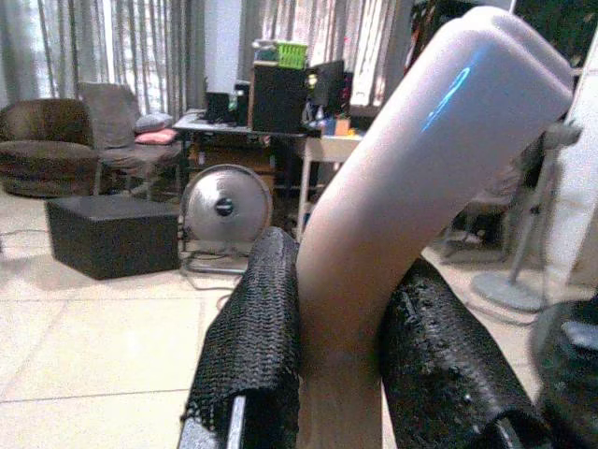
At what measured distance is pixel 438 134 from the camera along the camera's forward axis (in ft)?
0.208

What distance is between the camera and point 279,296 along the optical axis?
2.66 inches

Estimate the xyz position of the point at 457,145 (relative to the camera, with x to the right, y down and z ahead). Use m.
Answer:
(0.026, -0.012, 0.064)

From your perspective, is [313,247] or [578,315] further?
[578,315]

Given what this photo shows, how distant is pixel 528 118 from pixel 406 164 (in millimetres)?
22

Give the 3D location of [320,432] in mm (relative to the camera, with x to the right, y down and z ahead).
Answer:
(4, 47, 83)

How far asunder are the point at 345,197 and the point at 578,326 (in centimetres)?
104.6

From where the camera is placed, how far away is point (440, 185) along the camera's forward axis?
6.5cm

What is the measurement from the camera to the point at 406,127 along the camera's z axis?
6.5 centimetres

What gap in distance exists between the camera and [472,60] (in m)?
0.063

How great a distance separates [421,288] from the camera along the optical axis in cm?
7.0

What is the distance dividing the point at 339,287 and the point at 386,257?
1.0 centimetres

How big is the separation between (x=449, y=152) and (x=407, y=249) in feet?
0.059

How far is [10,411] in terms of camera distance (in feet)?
3.233

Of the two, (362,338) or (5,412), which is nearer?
(362,338)

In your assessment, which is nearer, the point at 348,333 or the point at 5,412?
the point at 348,333

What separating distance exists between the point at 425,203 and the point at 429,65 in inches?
0.95

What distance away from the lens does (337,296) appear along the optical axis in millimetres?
70

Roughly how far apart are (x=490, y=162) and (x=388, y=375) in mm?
41

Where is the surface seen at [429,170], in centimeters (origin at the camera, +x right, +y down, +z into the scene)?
(2.2, -0.8, 6.4)

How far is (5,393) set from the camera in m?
1.035
